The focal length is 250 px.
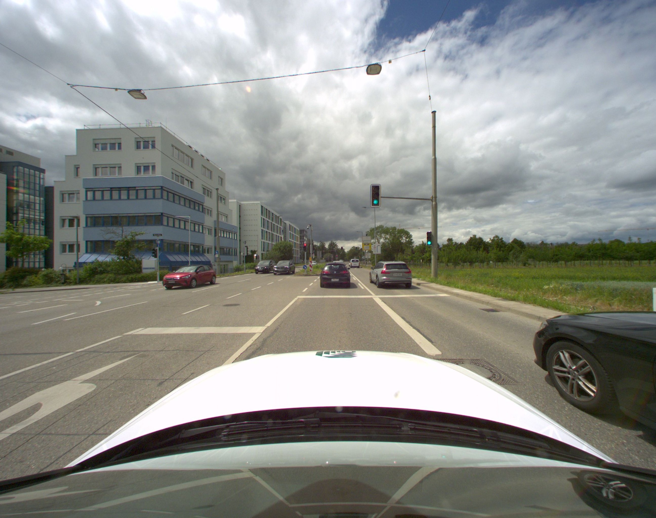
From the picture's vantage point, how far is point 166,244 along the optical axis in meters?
34.9

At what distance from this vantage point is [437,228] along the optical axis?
1560 cm

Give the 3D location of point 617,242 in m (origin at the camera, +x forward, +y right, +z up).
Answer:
(52.27, 60.66, 3.09)

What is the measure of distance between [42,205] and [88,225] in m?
22.9

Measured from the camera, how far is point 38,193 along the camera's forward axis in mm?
45719

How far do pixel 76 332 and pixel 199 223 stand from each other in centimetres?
4121

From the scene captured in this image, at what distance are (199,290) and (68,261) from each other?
3707 centimetres

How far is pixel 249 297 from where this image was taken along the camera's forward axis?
33.9ft

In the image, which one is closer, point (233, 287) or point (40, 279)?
point (233, 287)

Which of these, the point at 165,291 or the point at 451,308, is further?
the point at 165,291

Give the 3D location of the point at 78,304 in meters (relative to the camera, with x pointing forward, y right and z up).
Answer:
(10.05, -10.40, -1.92)

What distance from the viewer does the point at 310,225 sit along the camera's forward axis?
32.8 m

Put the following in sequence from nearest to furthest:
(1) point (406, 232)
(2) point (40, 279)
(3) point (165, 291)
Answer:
(3) point (165, 291) → (2) point (40, 279) → (1) point (406, 232)

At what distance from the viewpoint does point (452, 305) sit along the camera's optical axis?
790cm

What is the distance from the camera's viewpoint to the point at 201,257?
42053 mm

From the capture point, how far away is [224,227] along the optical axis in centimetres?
5135

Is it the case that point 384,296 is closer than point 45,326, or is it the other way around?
point 45,326

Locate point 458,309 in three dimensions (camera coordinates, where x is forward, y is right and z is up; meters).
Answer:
(7.35, 3.77, -1.54)

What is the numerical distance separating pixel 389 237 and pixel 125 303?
6979 centimetres

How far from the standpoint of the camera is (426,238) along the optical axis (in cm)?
1569

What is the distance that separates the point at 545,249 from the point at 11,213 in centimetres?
9987

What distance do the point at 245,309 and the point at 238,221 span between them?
6829 cm

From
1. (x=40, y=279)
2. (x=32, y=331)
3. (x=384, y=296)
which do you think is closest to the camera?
(x=32, y=331)
